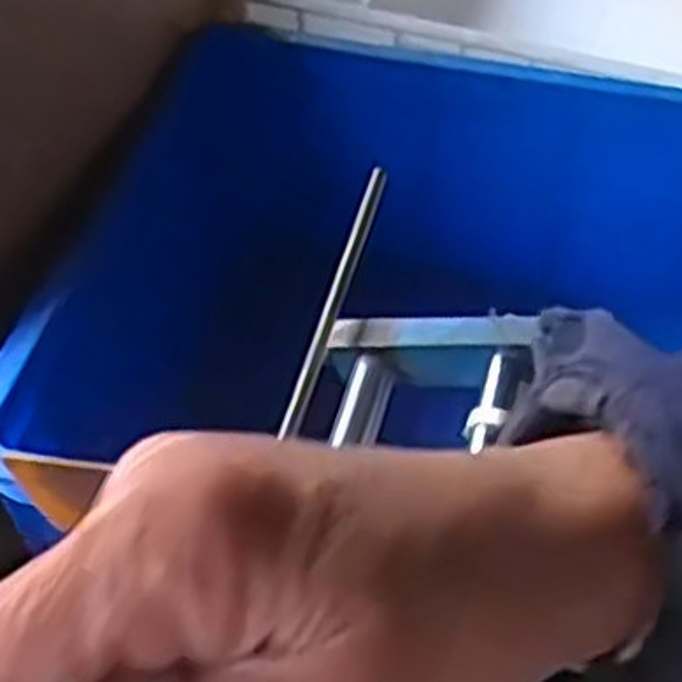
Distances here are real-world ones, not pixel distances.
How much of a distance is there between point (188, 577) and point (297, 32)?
76.6cm

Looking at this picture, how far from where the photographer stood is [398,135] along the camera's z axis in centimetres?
90.8

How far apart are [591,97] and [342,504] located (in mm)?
704

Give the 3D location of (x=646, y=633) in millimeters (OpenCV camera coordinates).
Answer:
(57, 55, 208)

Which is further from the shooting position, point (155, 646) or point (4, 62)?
point (4, 62)

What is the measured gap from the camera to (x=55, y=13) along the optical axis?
2.440 feet

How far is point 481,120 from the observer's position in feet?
2.89

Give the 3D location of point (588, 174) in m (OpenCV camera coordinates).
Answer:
(0.203, -0.137, 0.900)

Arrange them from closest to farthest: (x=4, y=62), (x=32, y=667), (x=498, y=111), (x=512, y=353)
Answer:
(x=32, y=667) → (x=512, y=353) → (x=4, y=62) → (x=498, y=111)

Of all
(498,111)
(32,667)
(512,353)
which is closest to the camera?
(32,667)

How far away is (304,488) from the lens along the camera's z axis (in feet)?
0.59

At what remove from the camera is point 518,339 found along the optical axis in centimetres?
40.0

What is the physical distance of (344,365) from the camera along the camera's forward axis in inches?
17.09

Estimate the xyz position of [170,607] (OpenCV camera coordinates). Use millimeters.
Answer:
(-25, 39, 171)

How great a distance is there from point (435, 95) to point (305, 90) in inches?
4.14

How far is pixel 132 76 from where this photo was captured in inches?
32.98

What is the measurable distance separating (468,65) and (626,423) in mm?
665

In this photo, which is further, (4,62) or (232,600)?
(4,62)

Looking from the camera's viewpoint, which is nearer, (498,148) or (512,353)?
(512,353)

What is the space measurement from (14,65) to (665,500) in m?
0.62

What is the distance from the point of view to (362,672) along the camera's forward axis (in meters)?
0.17

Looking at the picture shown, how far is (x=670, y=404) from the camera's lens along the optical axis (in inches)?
8.15
